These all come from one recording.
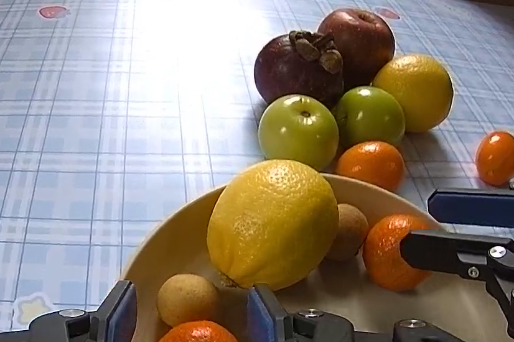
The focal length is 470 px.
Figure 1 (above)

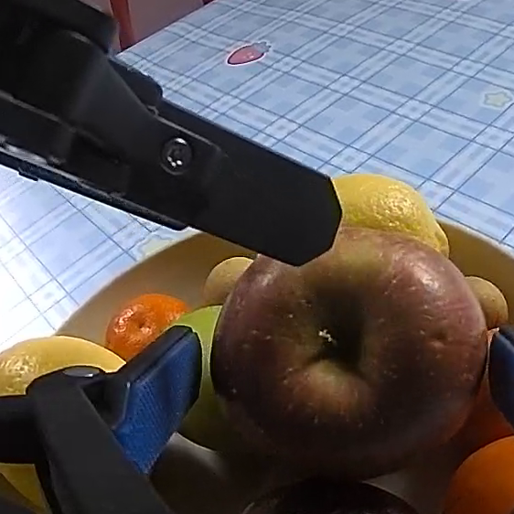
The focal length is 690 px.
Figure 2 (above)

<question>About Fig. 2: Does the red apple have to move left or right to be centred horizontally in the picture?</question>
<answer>Left</answer>
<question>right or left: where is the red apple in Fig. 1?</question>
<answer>Right</answer>
